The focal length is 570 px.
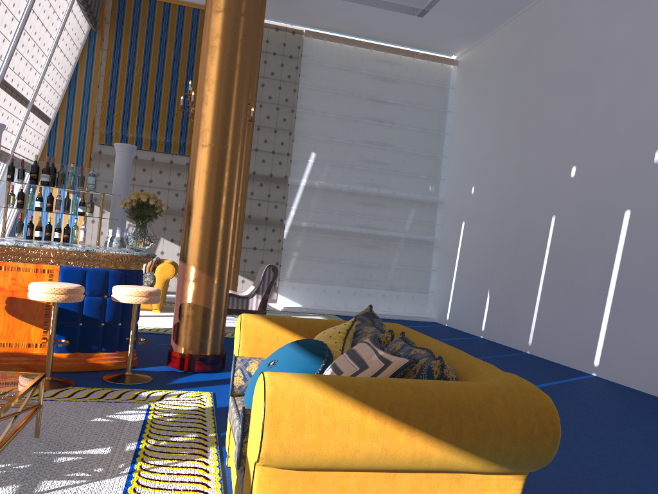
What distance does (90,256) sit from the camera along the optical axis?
4.88 meters

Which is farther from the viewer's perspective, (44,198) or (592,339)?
(592,339)

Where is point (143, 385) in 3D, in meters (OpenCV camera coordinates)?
(-1.62, 1.09, 4.68)

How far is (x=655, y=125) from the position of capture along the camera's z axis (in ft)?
22.4

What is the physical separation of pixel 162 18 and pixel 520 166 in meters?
7.31

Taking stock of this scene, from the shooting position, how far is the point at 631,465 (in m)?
3.88

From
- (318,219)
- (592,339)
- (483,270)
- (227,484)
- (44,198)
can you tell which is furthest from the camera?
(318,219)

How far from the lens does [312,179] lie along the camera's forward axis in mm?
11816

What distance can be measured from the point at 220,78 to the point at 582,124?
5.40 m

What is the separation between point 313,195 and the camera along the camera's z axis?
11.8 m

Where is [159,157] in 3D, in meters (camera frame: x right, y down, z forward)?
(-3.58, -1.87, 11.21)

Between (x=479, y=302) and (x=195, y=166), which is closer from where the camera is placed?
(x=195, y=166)

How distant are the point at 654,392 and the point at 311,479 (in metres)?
5.96

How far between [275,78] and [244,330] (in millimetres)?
9517

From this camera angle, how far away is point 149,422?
3723 mm

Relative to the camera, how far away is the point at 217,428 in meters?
3.79

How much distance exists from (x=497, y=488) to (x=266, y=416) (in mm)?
877

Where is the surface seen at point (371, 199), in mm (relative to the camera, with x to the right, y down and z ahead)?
(634, -1135, 12134)

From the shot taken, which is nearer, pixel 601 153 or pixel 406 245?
pixel 601 153

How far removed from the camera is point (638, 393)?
256 inches

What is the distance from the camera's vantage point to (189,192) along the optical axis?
5.38m

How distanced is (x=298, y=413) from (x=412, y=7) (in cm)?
1048

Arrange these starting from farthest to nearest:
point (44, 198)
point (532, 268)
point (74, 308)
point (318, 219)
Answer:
point (318, 219), point (532, 268), point (44, 198), point (74, 308)
